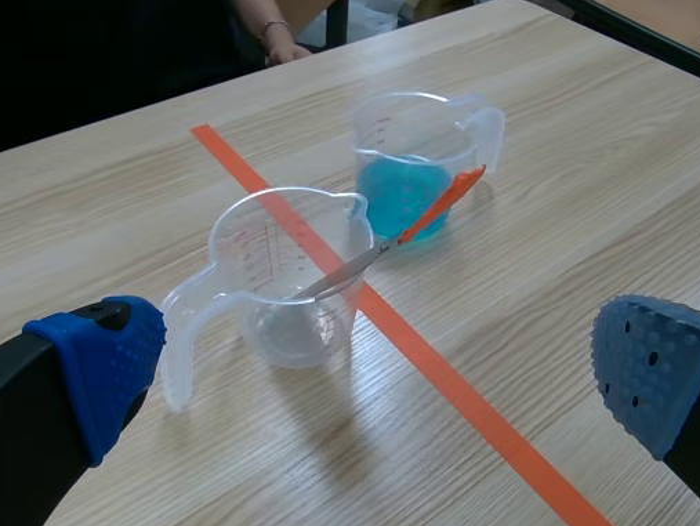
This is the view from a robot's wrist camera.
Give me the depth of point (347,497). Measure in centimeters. About 29.5 centimeters.
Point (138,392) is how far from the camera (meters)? Around 0.101 meters.
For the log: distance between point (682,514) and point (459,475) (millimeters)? I get 127 millimeters.
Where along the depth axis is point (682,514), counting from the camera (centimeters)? Estimated at 30.1 centimeters.
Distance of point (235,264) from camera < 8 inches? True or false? false
